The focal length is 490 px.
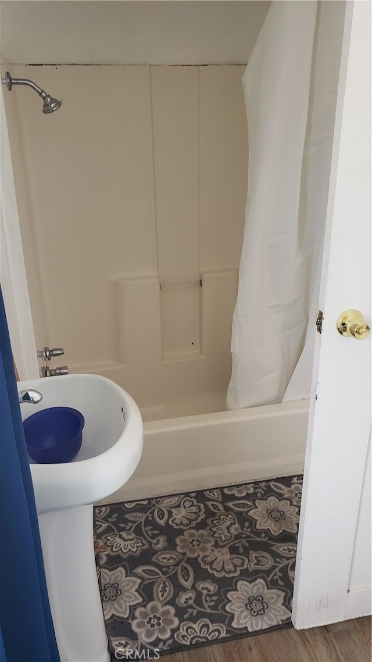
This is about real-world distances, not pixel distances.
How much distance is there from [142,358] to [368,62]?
177cm

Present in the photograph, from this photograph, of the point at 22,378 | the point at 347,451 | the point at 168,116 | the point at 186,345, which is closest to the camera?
the point at 347,451

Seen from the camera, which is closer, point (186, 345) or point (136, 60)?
point (136, 60)

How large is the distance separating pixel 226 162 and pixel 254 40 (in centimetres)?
50

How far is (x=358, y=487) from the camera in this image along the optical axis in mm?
1257

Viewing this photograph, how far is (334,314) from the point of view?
1.08 m

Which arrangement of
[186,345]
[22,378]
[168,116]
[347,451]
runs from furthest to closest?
[186,345]
[168,116]
[22,378]
[347,451]

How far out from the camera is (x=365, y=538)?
1.32m

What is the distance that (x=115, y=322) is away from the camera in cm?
240

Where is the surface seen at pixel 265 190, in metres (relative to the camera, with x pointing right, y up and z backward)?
(0.27, 0.48, -1.66)

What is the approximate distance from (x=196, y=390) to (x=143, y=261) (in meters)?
0.73

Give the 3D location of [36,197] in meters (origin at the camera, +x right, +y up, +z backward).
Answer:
(-0.65, 0.58, -2.12)

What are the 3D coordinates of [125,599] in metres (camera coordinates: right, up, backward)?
(-0.19, -0.83, -1.49)

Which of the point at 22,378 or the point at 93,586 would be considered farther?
the point at 22,378

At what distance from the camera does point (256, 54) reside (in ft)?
5.25

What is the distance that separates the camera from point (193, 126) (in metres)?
2.18

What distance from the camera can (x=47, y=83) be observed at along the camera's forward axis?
199 centimetres

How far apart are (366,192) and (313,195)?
77 cm

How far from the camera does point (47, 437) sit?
1.18 metres

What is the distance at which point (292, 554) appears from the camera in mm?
1632

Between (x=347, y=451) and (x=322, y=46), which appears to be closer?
(x=347, y=451)

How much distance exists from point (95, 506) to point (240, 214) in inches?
58.2

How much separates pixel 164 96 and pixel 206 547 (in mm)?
1821
